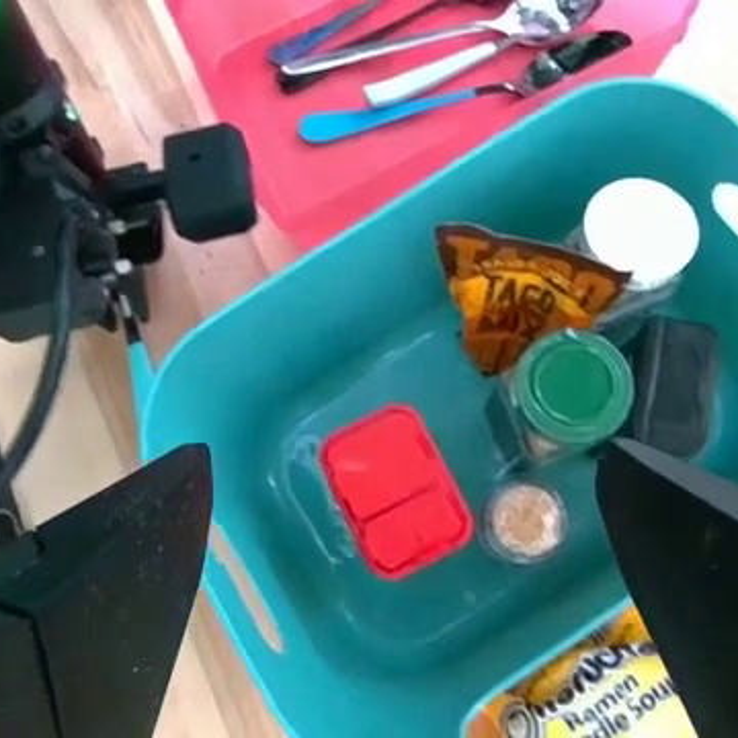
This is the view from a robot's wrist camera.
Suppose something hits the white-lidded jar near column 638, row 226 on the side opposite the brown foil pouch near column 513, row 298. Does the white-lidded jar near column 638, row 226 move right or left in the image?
Left

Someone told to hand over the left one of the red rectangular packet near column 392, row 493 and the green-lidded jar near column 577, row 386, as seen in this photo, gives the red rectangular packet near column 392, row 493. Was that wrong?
No

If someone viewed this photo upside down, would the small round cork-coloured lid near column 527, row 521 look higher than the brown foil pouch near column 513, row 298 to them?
Yes

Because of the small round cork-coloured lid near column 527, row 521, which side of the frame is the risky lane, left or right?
Right

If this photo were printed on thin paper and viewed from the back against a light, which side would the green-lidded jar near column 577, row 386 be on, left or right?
Left

